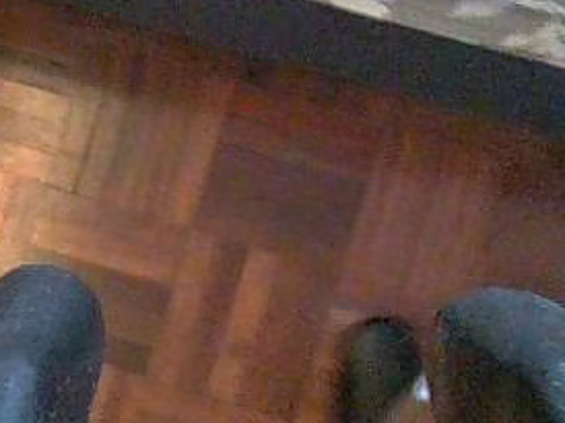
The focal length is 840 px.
With pixel 557,366 as zero, what's the depth of pixel 85,108? Answer: 585 millimetres
Checking: how far is pixel 19,333 from my camera right now? Answer: 80 millimetres
If I'm looking through this camera, how far away is pixel 366,91? Answer: 679 millimetres
Tell me the distance from the viewpoint to pixel 143,143. Answer: 664 millimetres
How far into the scene is pixel 308,230, counting from the camera? Answer: 670 millimetres
